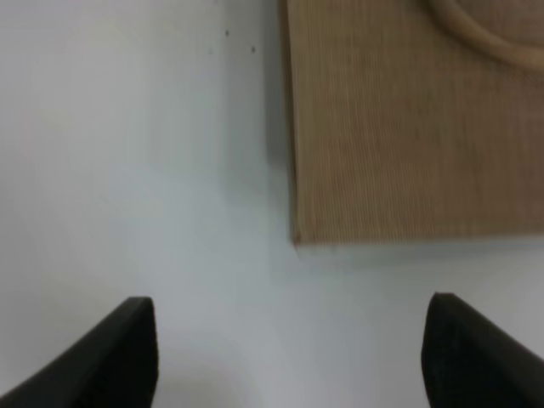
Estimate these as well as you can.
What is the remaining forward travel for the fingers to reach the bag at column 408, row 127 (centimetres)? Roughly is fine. 26cm
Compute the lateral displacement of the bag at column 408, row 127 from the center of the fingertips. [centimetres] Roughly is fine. right: 9cm
